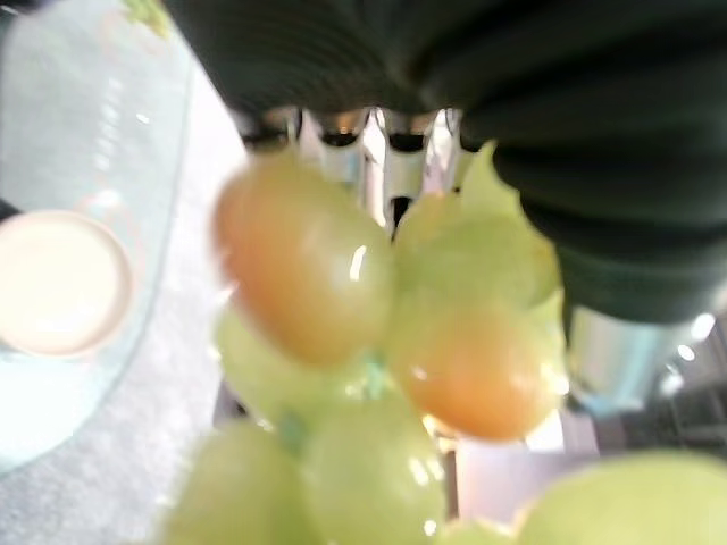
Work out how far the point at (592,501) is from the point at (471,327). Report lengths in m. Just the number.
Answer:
0.05
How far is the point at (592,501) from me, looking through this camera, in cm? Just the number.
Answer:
9
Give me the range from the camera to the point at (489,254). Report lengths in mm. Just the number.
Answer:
91
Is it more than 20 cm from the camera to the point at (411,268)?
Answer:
Nope.
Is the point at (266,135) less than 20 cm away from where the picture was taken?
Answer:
Yep.
